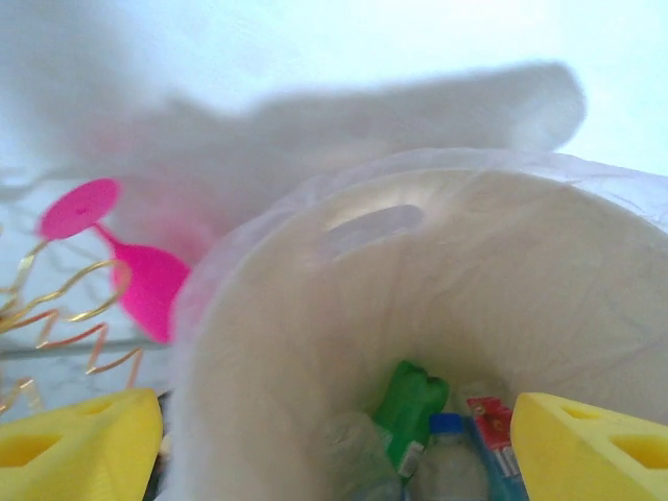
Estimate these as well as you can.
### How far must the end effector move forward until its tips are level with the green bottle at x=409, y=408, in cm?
23.3 centimeters

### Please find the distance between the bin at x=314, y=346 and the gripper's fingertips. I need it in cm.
25.6 centimeters

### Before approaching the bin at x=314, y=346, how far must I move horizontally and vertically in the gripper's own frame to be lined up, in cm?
1.9 centimeters left, 14.2 centimeters down

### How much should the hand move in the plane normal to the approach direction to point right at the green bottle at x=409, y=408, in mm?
71 millimeters right, 234 millimeters down

